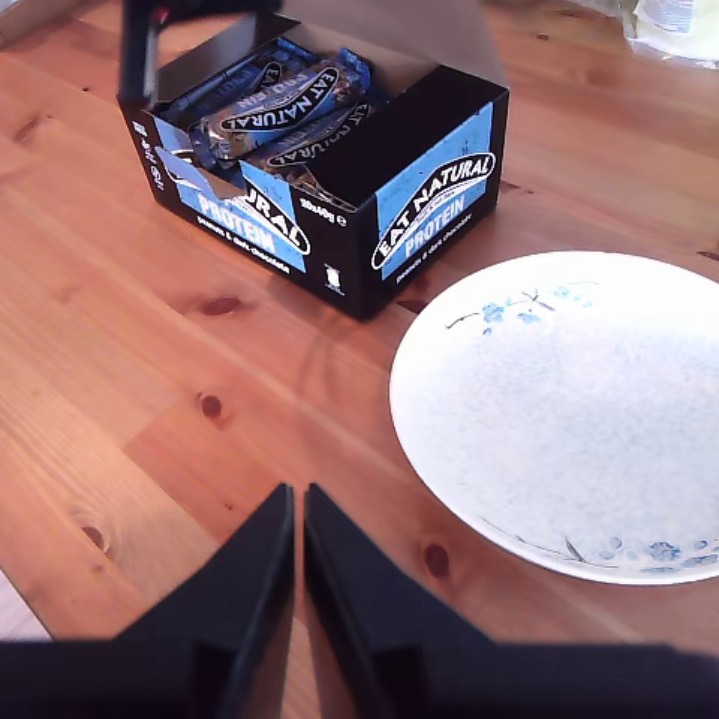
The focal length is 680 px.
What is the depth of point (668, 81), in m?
0.538
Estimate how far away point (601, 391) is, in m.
0.359
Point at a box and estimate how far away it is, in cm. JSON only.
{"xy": [418, 165], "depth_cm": 38.0}
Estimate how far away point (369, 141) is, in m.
0.395
